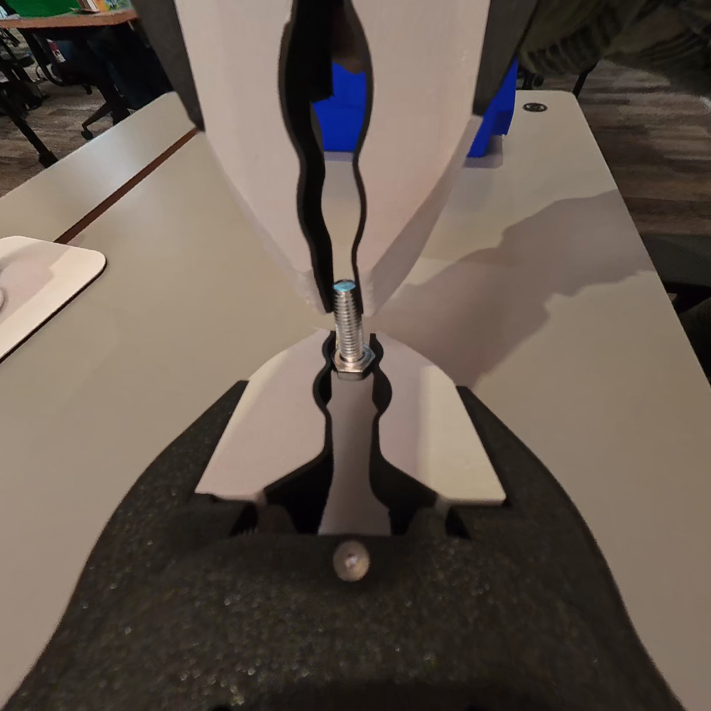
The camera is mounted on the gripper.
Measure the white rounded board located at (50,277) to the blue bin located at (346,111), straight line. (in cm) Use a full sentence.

The real-world distance between the white rounded board located at (50,277) and the blue bin located at (346,111) is approximately 37.0 cm.

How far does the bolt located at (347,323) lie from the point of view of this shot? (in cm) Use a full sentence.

The distance from the camera to the bolt located at (347,323) is 10.1 cm.

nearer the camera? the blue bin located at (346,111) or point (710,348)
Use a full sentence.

Out of the blue bin located at (346,111) and point (710,348), closest to the camera is point (710,348).

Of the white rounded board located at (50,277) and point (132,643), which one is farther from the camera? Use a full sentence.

As for point (132,643) and the white rounded board located at (50,277), the farther away is the white rounded board located at (50,277).

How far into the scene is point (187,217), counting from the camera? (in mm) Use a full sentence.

From where the picture was taken, point (187,217) is about 345 mm away.

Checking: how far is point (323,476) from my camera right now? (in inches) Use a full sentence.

Relative to the camera, point (323,476) sits at a depth of 2.9 in.

